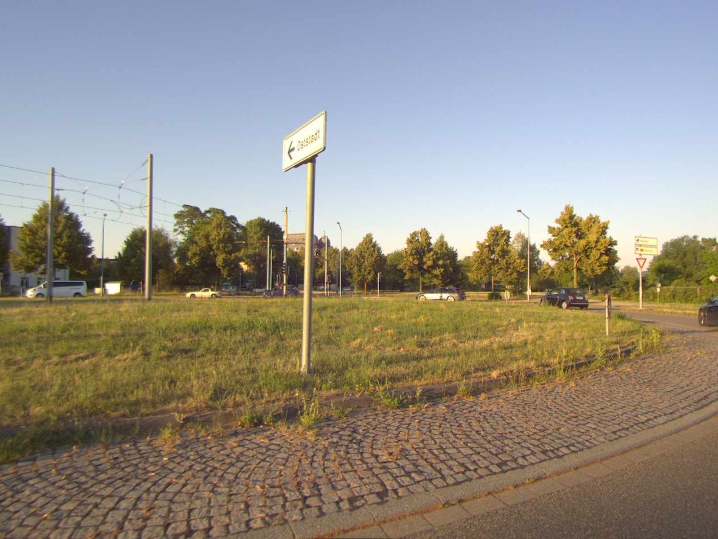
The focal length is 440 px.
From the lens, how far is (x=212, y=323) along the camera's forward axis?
32.9 ft

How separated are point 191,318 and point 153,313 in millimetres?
1806

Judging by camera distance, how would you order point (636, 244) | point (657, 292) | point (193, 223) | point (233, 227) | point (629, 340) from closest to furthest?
point (629, 340), point (636, 244), point (657, 292), point (193, 223), point (233, 227)

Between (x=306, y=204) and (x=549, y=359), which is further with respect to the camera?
(x=549, y=359)

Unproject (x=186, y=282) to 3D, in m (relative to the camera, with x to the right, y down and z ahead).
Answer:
(-30.91, 2.21, 78.96)

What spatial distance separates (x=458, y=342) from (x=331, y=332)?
2.62m

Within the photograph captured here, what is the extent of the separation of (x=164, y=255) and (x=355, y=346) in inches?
2851

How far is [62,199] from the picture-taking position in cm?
5599

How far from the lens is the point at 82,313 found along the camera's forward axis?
12.1 m

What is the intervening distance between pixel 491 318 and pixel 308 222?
27.3 ft

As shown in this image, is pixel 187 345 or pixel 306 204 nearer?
pixel 306 204

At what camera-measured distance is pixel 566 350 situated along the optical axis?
25.1 ft

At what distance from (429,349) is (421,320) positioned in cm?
422

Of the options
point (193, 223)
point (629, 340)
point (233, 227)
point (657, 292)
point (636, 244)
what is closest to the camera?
point (629, 340)

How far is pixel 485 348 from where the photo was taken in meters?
7.71

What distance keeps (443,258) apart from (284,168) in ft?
188

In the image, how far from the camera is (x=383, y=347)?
7112mm

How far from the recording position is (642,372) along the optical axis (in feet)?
22.0

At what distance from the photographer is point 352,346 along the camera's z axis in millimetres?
7639

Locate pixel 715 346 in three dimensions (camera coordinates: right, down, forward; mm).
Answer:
(7575, 1561, 9399)

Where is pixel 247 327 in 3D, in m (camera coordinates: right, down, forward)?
(-2.43, 1.21, 9.65)

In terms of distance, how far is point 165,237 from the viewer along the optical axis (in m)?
73.6

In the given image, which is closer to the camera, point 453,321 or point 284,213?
point 453,321
